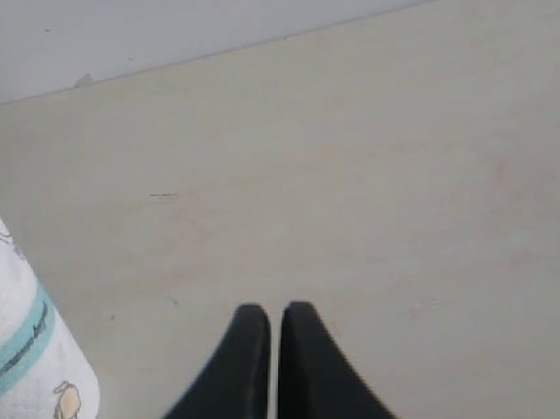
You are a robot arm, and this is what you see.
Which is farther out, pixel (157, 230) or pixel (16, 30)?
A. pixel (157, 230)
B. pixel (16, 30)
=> B
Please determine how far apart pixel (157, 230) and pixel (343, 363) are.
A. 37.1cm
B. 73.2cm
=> A
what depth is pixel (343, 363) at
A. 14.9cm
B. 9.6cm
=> B
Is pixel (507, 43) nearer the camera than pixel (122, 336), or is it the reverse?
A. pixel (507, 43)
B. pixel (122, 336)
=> B
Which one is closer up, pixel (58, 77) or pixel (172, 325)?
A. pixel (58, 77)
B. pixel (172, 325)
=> B
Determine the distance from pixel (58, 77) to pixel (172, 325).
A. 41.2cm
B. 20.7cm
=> A
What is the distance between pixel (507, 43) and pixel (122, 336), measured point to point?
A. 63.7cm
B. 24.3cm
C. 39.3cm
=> C
